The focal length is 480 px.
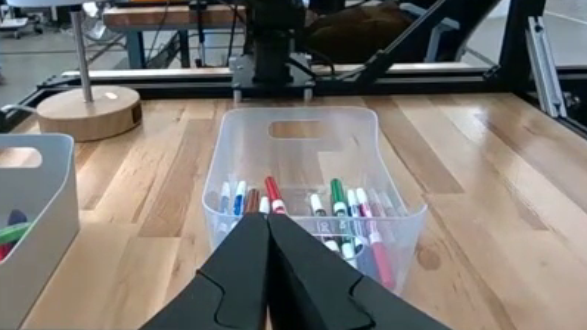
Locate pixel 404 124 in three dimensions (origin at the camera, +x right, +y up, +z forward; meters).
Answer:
(0.141, 0.052, 0.640)

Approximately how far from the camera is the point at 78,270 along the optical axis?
1.142 ft

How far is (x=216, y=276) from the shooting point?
0.07 metres

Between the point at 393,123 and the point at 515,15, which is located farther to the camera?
the point at 515,15

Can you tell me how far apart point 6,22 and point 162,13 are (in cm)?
363.6

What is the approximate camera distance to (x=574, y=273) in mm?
373

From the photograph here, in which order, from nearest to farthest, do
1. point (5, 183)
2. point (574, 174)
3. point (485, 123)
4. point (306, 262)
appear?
point (306, 262)
point (5, 183)
point (574, 174)
point (485, 123)

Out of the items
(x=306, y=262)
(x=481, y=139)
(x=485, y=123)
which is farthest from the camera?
(x=485, y=123)

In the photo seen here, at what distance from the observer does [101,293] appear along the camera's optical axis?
326mm

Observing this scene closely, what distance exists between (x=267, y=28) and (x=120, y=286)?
44.6 centimetres

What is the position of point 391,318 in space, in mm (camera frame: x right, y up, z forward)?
(12, -20, 65)

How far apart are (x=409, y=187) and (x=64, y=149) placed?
0.32 m

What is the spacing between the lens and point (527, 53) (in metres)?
0.73

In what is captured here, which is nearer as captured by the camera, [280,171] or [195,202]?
[195,202]

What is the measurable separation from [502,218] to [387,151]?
157 millimetres

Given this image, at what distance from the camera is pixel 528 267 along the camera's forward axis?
0.38 metres

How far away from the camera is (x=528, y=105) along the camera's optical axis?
710 millimetres

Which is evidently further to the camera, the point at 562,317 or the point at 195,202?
the point at 195,202

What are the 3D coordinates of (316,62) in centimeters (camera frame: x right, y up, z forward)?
(3.8, 18.4, 86.7)

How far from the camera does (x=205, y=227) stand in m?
0.41

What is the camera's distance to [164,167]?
512mm

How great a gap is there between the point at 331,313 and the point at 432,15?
0.71m

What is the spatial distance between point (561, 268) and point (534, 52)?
1.394ft
